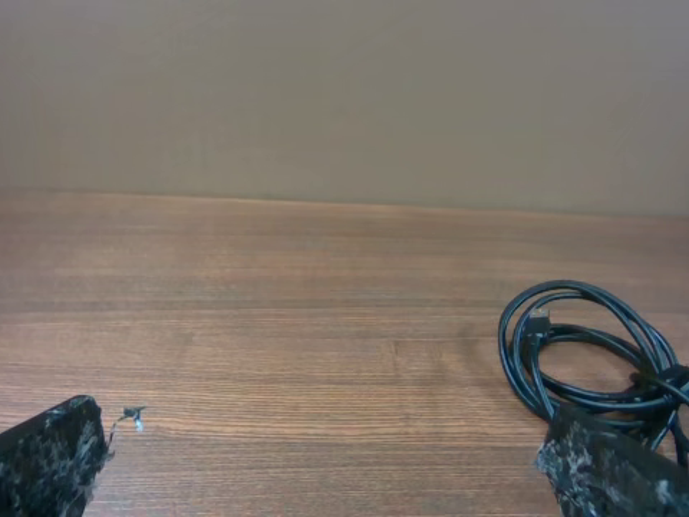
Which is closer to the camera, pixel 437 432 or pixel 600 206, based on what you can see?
pixel 437 432

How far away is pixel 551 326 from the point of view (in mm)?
402

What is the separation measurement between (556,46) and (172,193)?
508 millimetres

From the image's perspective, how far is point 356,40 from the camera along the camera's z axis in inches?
21.08

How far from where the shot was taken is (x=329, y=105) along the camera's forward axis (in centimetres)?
57.1

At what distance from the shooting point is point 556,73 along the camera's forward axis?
0.57 m

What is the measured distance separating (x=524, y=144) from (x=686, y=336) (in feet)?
0.97

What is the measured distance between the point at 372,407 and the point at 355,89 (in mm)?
389

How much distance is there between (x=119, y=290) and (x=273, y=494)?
9.86 inches

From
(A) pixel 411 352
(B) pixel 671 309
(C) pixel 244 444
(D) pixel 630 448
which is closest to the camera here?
(D) pixel 630 448

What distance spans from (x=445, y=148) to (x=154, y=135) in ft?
1.22

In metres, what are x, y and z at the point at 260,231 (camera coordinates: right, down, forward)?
(-0.098, -0.031, 0.538)

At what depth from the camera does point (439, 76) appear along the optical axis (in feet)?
1.84

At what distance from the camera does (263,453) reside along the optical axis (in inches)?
11.22

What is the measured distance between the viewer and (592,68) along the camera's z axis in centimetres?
56.5

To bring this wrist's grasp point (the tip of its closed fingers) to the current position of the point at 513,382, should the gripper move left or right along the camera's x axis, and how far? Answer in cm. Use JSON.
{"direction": "right", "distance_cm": 12.6}

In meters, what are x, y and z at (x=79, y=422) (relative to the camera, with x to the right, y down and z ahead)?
(-0.049, 0.031, 0.085)

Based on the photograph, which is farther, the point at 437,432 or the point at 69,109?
the point at 69,109

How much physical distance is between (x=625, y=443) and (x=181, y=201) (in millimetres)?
590

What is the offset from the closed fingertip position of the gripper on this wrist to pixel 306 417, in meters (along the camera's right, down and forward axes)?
(-0.022, 0.073, 0.217)

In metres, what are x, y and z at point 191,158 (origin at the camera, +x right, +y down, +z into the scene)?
(-0.197, -0.128, 0.594)

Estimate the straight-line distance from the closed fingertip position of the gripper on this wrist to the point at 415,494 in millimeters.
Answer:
208

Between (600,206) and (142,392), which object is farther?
(600,206)

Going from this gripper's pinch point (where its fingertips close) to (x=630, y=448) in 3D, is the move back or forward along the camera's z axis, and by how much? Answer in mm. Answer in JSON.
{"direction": "back", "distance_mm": 21}

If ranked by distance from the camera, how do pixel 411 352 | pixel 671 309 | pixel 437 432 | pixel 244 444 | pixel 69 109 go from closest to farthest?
pixel 244 444 < pixel 437 432 < pixel 411 352 < pixel 671 309 < pixel 69 109

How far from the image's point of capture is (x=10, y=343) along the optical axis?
34.8cm

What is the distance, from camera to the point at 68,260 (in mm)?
455
